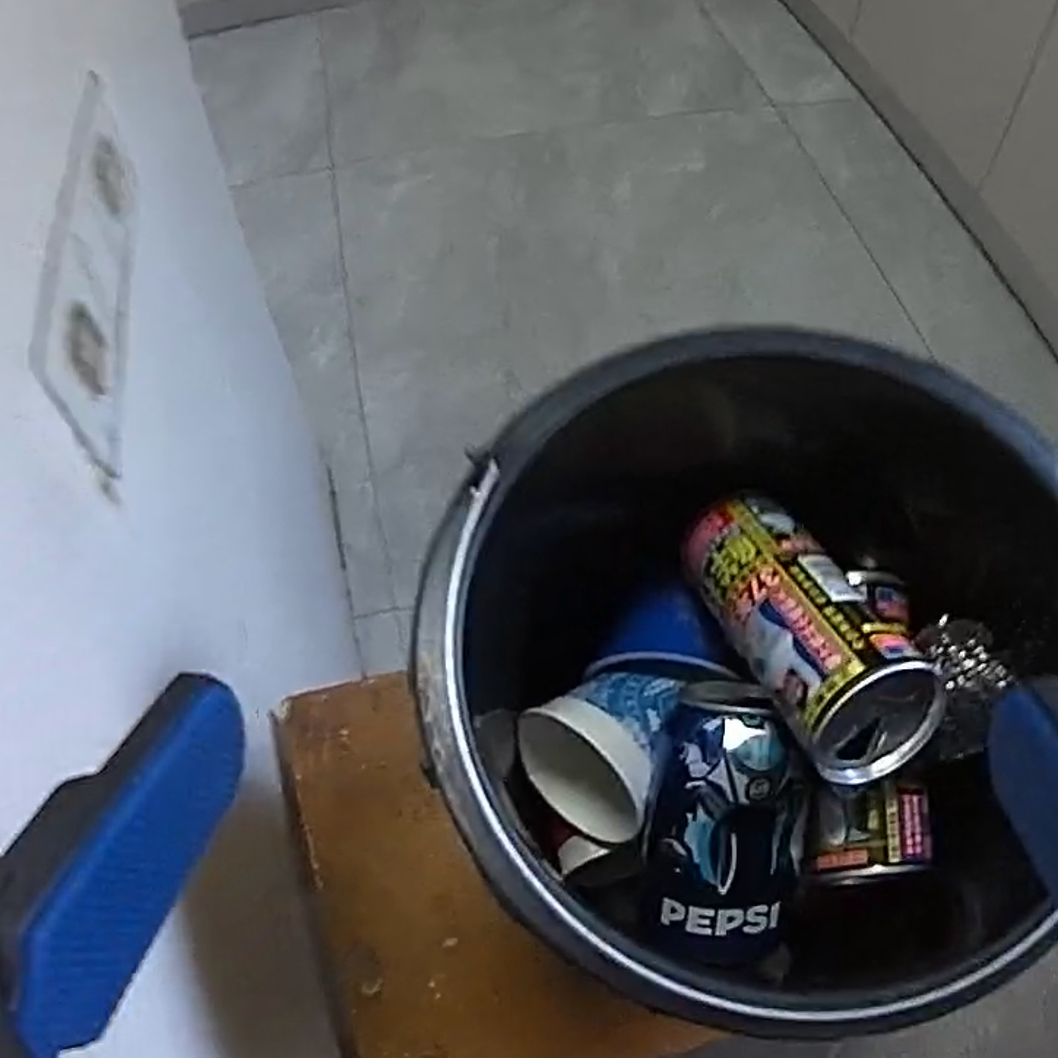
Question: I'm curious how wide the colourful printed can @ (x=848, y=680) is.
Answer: About 50 millimeters

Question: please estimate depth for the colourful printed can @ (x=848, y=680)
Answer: About 284 millimeters

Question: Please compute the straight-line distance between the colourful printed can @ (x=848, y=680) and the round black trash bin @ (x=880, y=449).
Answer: About 104 millimeters

